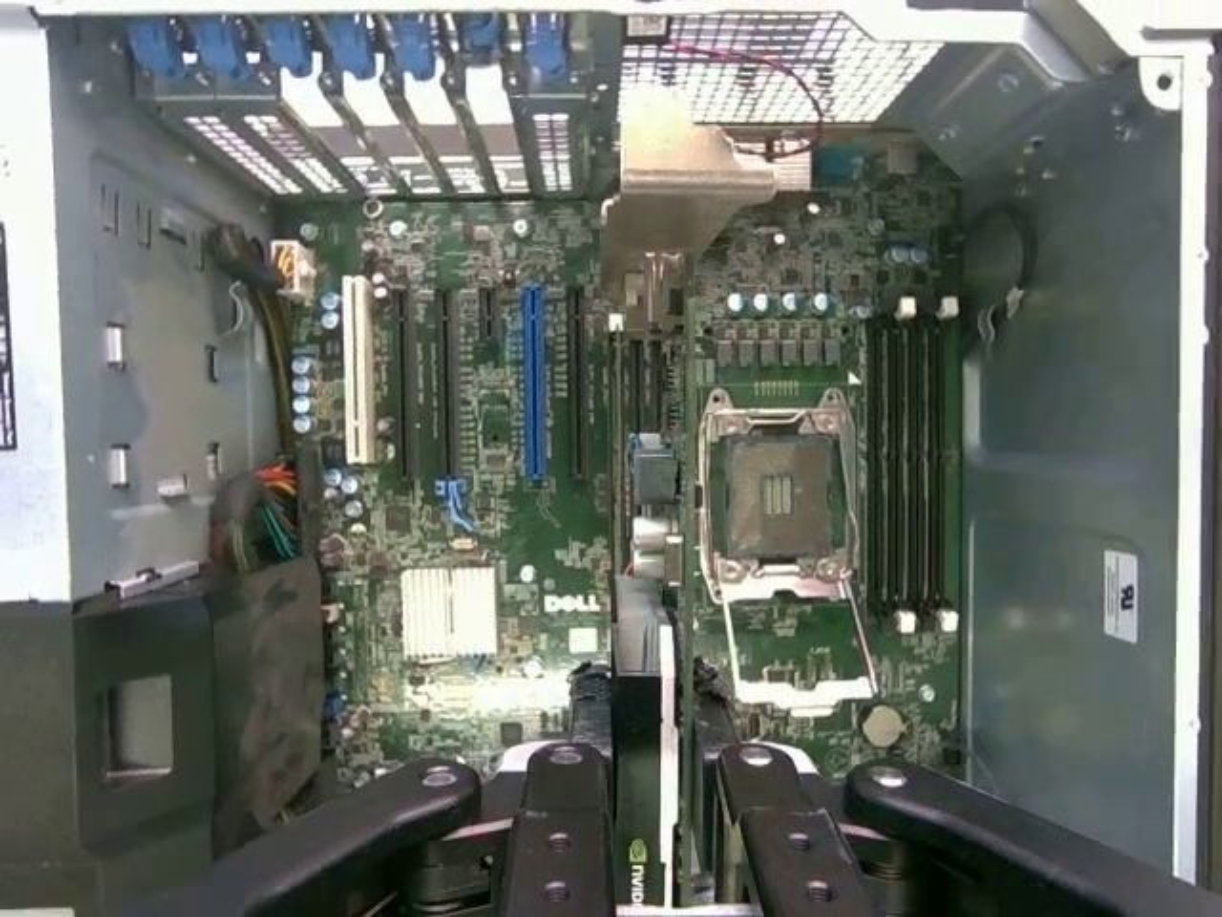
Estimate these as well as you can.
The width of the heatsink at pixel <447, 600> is 4.3 cm.
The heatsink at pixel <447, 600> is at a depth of 35.4 cm.
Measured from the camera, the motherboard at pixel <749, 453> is 36.0 cm away.
